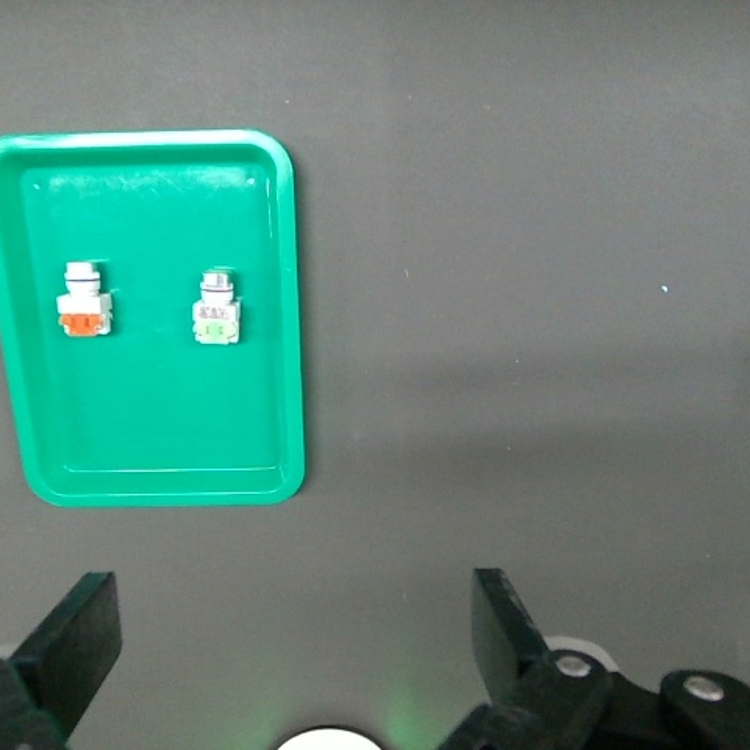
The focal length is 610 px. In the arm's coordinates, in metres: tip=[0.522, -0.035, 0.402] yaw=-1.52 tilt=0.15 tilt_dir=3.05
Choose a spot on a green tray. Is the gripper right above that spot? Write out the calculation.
Green tray: pixel (141, 414)
Where the gripper would land: (333, 346)
Gap right in the image ≈ -0.184 m
Gap up in the image ≈ -0.061 m
Image right, in the arm's axes = (cos(yaw), sin(yaw)) = (cos(-1.52), sin(-1.52)) = (0.051, -0.999)
Image up, in the arm's axes = (-sin(yaw), cos(yaw)) = (0.999, 0.051)
Move = gap right · image right + gap up · image up = -0.184 · (0.051, -0.999) + (-0.061) · (0.999, 0.051) = (-0.070, 0.181) m
Goal = tip + move = (0.522, -0.035) + (-0.070, 0.181) = (0.452, 0.146) m
Distance to move = √((-0.070)² + 0.181²) = 0.194 m
Lined up (within 0.02 m)? 0.194 ≥ 0.02, so no
